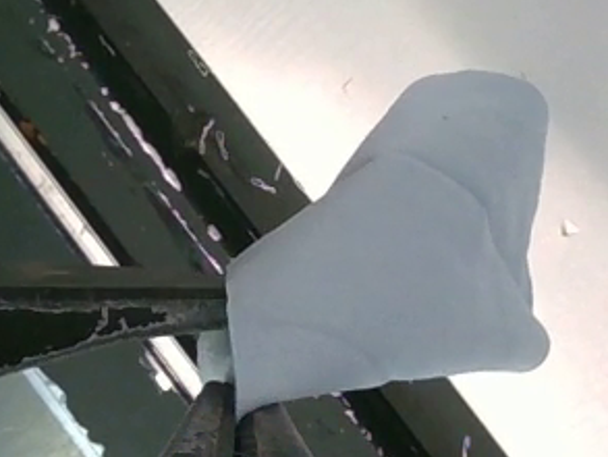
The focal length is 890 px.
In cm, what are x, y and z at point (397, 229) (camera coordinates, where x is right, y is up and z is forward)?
(1.6, 0.0, 15.9)

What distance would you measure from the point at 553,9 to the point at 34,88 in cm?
21.6

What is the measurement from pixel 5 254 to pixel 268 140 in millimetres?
144

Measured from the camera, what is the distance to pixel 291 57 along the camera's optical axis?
347 millimetres

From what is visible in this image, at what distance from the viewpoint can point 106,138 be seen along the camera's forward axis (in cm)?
38.1

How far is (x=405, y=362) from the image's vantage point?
5.96 inches

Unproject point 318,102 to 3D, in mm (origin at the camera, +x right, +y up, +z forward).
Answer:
(5, 47, 346)

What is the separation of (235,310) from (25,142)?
0.941 ft

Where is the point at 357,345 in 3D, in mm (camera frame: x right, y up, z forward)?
(9, -19, 144)

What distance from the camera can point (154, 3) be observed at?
36.5 centimetres

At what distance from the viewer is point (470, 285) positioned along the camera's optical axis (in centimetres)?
16.3

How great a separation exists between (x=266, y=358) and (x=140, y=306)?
0.072 ft

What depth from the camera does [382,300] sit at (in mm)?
151

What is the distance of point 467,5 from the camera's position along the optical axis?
321 mm

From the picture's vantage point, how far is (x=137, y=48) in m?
0.37

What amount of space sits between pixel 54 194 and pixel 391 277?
27.3cm

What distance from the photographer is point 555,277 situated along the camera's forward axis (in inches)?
12.86
